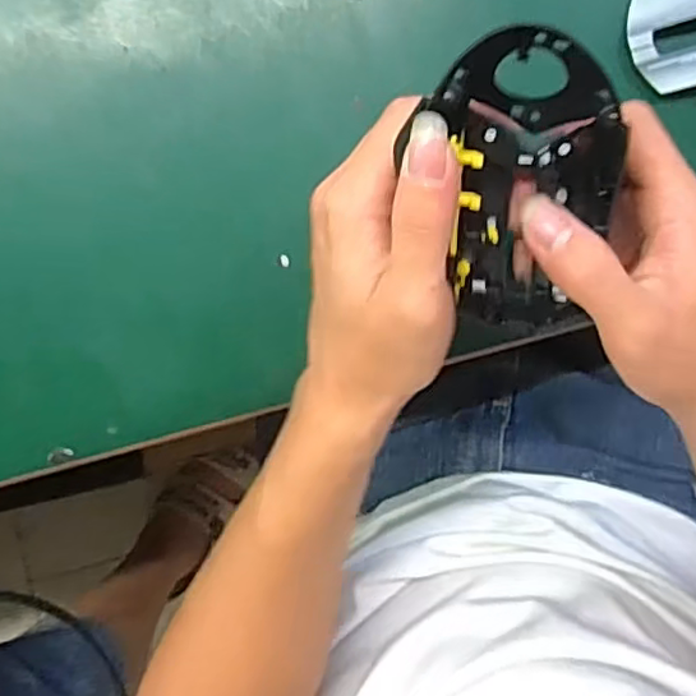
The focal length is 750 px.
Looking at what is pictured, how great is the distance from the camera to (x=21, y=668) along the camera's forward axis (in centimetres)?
70.8

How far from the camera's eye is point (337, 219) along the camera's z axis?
267 mm

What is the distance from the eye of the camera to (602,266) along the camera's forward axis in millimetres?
246

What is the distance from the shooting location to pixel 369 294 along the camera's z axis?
0.262m

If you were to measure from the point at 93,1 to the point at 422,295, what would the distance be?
228 mm

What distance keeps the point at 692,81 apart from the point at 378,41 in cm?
15.4

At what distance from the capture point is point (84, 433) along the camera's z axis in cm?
39.1

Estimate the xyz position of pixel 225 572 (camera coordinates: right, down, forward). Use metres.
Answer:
(-0.050, 0.092, 0.356)

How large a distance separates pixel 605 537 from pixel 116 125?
1.104 feet

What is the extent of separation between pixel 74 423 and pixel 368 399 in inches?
6.78

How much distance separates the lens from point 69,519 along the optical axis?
47.54 inches

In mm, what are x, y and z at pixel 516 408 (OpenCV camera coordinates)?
(111, 35, 488)

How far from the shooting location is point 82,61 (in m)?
0.351

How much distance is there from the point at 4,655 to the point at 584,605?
51.0 cm

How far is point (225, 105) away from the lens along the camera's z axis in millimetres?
353

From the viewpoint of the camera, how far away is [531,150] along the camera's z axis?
26.6 centimetres

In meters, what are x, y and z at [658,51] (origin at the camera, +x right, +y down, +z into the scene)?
(0.151, -0.143, 0.327)
